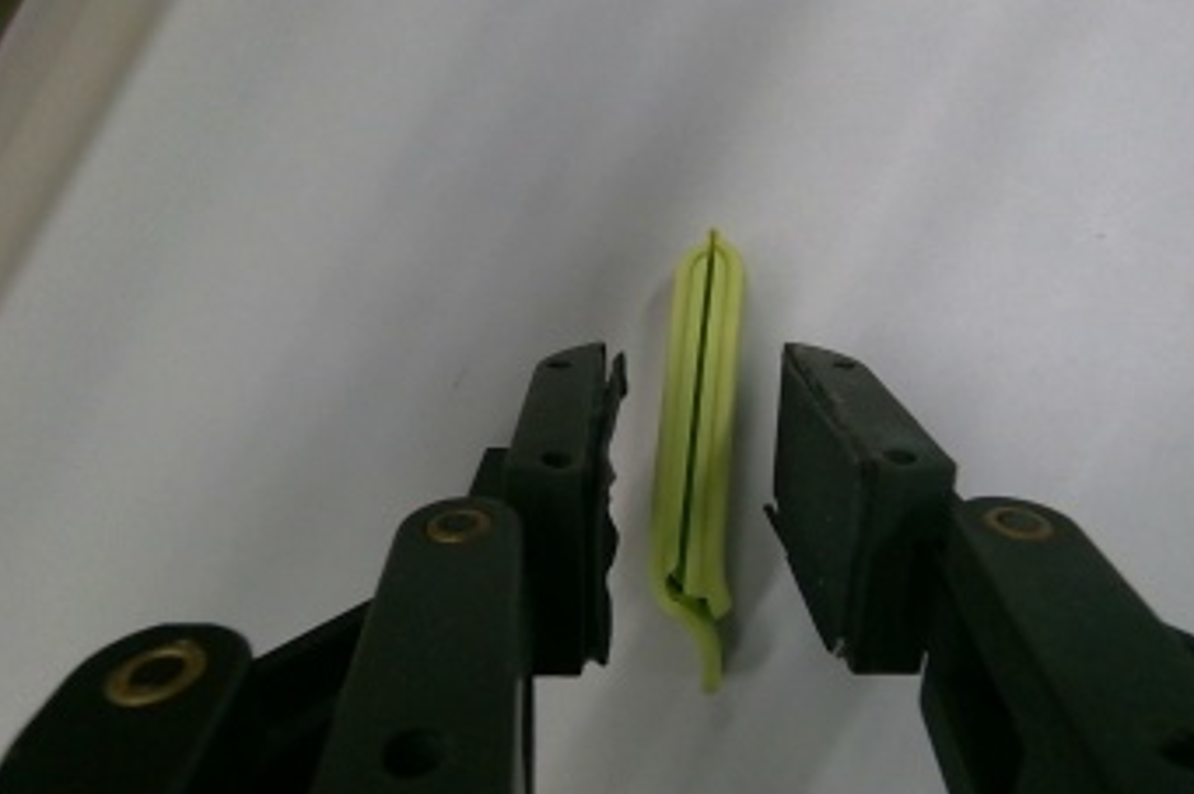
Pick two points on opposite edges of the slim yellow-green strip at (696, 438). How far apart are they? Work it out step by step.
Physical size ≈ 6.0 cm
Edges: (688, 626), (705, 238)
Apparent size = √((705 − 688)² + (626 − 238)²) = 388 px
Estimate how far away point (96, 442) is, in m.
0.141
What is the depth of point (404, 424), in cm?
13.1
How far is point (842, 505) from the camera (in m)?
0.081
